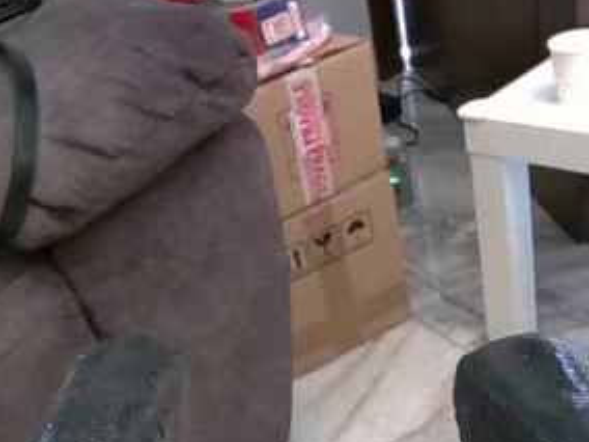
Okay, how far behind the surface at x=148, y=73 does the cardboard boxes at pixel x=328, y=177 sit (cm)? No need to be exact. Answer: 39 cm.
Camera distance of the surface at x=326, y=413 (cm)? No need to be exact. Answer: 109 cm.
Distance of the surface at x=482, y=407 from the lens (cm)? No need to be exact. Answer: 9 cm.
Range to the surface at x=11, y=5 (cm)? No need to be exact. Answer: 93 cm.
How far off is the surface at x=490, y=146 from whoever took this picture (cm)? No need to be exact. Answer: 99 cm.
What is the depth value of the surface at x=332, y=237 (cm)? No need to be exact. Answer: 113 cm.
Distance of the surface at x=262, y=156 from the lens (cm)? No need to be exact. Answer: 82 cm.
